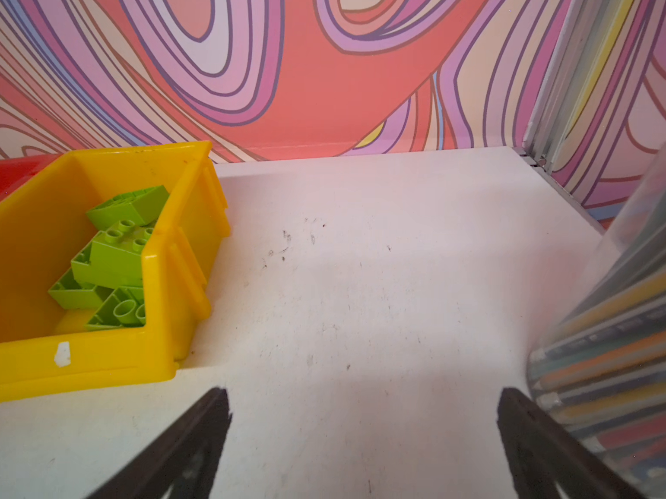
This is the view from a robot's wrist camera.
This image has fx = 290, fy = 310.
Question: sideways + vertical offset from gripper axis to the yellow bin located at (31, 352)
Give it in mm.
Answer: 179 millimeters left and 32 millimeters down.

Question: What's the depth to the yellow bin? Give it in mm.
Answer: 156 millimeters.

